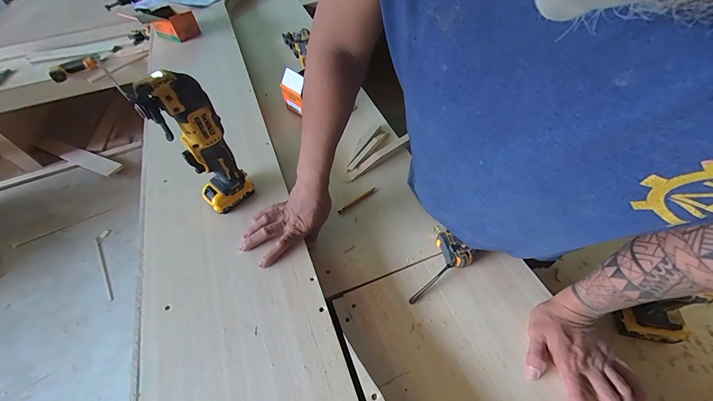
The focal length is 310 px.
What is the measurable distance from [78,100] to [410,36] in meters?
2.079

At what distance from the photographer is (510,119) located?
245 millimetres

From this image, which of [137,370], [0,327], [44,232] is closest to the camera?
[137,370]

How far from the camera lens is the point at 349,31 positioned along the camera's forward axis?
15.15 inches

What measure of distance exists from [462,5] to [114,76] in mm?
1953

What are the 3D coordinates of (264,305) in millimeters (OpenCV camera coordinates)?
(-146, 167, 494)

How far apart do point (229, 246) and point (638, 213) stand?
55.7 cm

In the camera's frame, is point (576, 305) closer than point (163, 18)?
Yes

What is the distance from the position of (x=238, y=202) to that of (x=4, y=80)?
1757 mm

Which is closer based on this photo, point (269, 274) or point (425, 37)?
point (425, 37)

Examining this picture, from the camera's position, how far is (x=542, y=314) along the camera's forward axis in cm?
47.3

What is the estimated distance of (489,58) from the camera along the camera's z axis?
0.708ft

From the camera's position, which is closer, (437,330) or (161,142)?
(437,330)

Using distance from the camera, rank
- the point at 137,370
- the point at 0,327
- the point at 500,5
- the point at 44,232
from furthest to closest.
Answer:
the point at 44,232, the point at 0,327, the point at 137,370, the point at 500,5

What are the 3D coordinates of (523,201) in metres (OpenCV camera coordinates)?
(0.164, 0.001, 0.306)

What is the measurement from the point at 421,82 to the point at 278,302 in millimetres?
386

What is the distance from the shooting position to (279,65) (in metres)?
1.187

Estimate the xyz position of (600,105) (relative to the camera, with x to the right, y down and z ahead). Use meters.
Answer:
(0.151, -0.059, 0.193)

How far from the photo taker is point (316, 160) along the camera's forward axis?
498mm

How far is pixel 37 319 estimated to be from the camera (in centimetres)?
126.7

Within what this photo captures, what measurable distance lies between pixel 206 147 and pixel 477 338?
0.530 metres

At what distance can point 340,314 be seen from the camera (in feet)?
1.730

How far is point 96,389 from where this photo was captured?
3.786 ft
